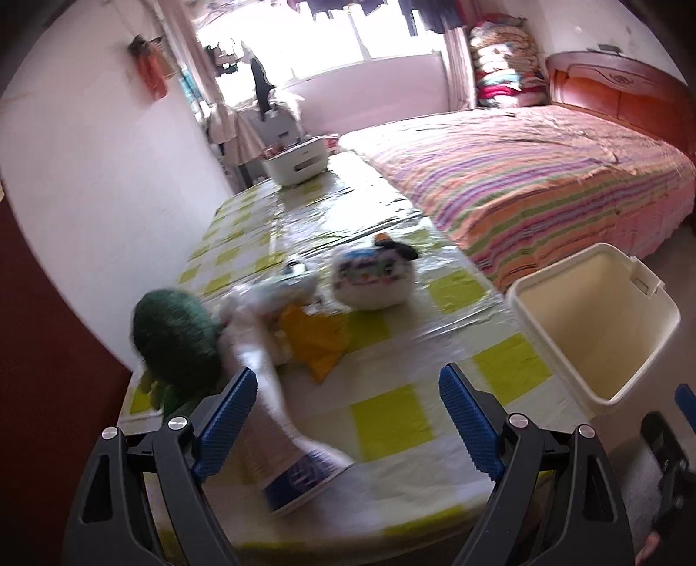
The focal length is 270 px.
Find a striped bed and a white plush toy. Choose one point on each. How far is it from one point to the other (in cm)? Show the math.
Striped bed: at (544, 174), depth ≈ 40.5 cm
White plush toy: at (374, 278), depth ≈ 26.5 cm
Gap in the image plane ≈ 45.2 cm
Depth gap = 40.5 - 26.5 = 14.0 cm
Distance = √(gap in the image plane² + depth gap²) = √(45.2² + 14.0²) = 47.3 cm
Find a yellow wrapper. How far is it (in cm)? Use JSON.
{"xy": [319, 343], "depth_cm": 24.1}
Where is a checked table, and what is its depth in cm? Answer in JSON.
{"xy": [391, 418], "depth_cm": 19.5}
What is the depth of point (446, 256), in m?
0.323
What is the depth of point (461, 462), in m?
0.150
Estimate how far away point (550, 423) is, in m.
0.141
